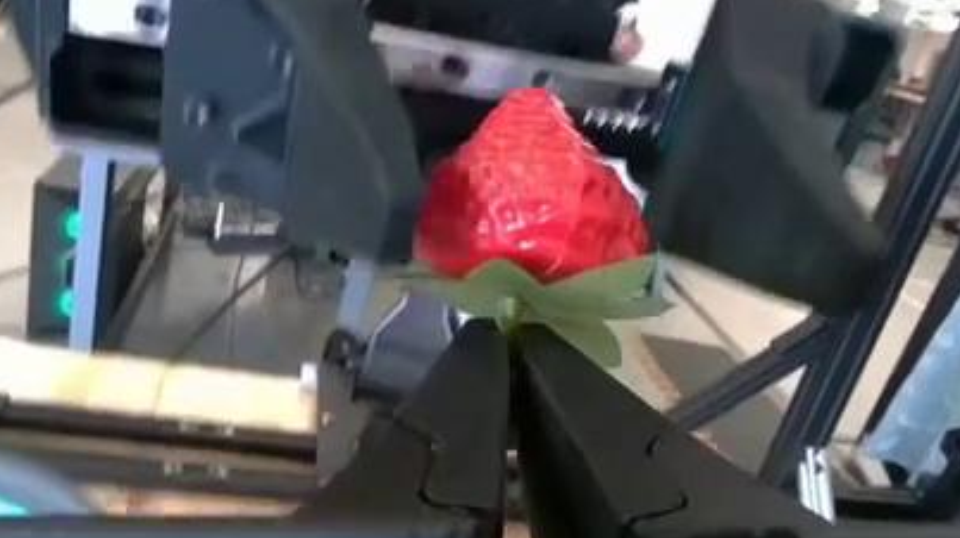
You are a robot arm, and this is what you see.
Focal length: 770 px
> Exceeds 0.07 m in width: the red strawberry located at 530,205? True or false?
false
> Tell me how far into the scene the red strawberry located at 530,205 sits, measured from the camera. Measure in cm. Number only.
11.5
